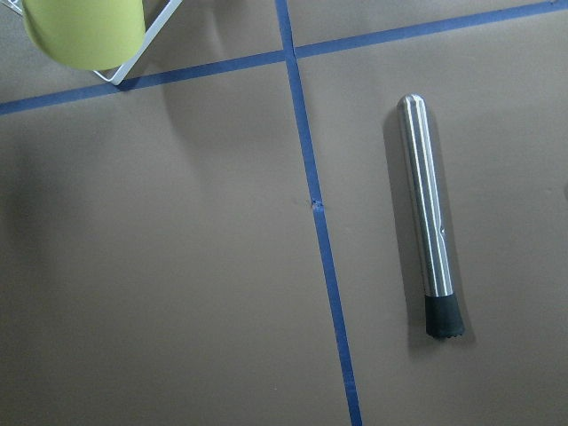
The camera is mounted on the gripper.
Depth reading at pixel 216,408?
38 cm
how far is it pixel 165,363 to pixel 356,353
17 cm
How far from the camera would you say pixel 356,353 is?
37 cm
